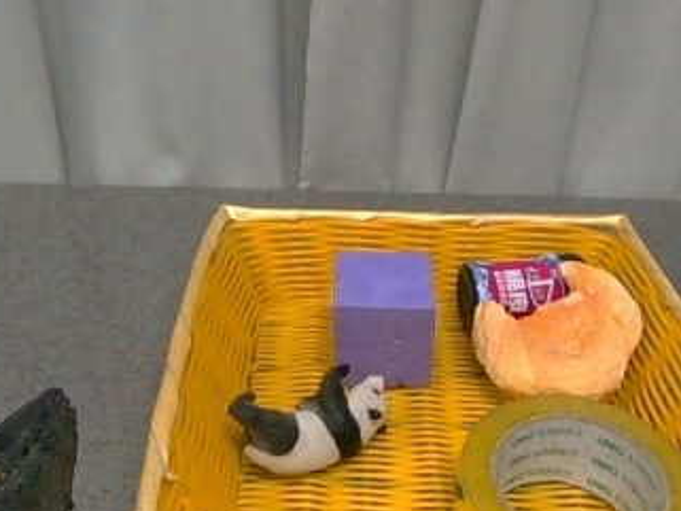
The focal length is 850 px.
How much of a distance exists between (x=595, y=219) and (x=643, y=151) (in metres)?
0.172

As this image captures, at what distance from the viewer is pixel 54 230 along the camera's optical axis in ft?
2.144

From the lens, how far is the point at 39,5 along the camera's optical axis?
0.643 metres

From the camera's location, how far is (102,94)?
683 millimetres

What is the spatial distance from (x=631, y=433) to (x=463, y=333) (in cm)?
15.5

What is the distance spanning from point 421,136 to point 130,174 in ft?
0.813

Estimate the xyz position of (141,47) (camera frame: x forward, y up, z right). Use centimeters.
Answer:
(66.0, 16.2, -15.5)

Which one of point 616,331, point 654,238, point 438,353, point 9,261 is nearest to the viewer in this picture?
point 616,331

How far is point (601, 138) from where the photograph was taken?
71.6cm

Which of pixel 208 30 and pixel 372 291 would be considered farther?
pixel 208 30

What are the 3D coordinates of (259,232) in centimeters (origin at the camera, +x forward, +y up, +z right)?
(56.3, 1.5, -5.3)

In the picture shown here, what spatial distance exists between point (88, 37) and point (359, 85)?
0.214 metres

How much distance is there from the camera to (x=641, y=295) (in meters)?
0.516

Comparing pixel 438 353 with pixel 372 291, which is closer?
pixel 372 291

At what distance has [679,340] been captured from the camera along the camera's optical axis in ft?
1.546

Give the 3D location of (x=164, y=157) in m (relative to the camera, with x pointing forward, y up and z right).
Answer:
(0.712, 0.082, -0.147)

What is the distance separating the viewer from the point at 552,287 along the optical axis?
528 millimetres

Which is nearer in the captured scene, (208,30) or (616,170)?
(208,30)

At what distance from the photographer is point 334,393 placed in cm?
44.3

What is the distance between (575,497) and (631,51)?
0.383 meters

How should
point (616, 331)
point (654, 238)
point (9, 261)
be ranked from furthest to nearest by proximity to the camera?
1. point (654, 238)
2. point (9, 261)
3. point (616, 331)

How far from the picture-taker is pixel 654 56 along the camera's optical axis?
667 mm

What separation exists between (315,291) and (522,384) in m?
0.165
